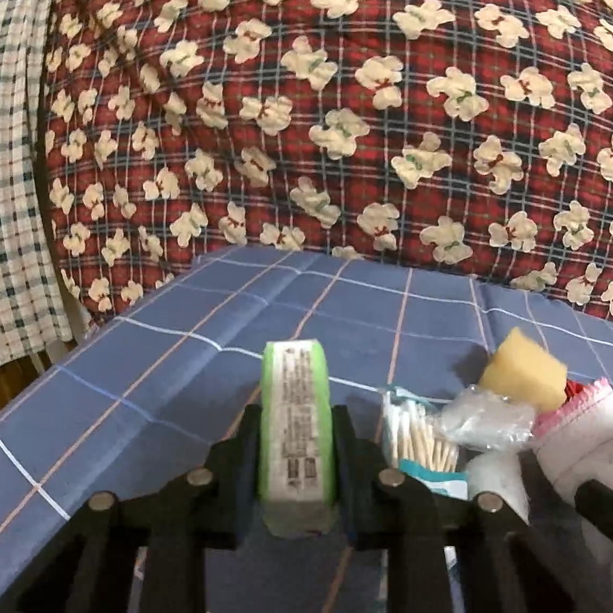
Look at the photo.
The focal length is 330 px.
In the real world, how wide is the green tissue pack at [297, 422]? Reply in plain English.
Looks like 0.023 m.

Tell me the distance between the camera and the red plaid quilt at [359, 127]. Reply in plain English.
0.350 m or so.

When you look at this photo, can you tell me which of the two, the blue checked cloth at [177, 352] or the green tissue pack at [297, 422], is positioned farther away from the camera that took it? Reply in plain English.
the blue checked cloth

